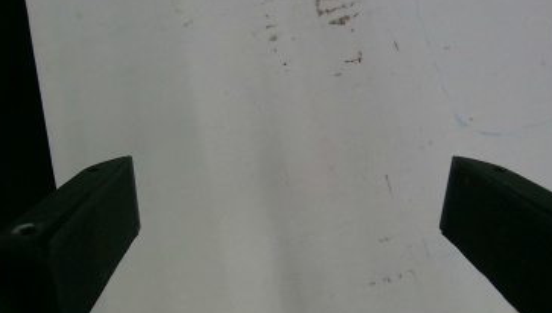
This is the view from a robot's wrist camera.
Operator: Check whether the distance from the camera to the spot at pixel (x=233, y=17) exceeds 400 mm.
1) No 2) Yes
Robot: 1) No
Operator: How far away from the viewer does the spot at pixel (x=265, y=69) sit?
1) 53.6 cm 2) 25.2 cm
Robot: 2) 25.2 cm
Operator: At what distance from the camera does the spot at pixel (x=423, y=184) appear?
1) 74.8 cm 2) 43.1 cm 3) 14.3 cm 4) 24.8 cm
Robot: 4) 24.8 cm
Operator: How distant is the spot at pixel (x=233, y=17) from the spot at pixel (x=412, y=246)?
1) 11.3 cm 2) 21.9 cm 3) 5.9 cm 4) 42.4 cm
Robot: 2) 21.9 cm
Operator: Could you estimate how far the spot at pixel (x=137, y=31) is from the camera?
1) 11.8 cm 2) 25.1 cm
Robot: 2) 25.1 cm
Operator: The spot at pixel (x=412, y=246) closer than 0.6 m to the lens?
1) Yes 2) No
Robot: 1) Yes
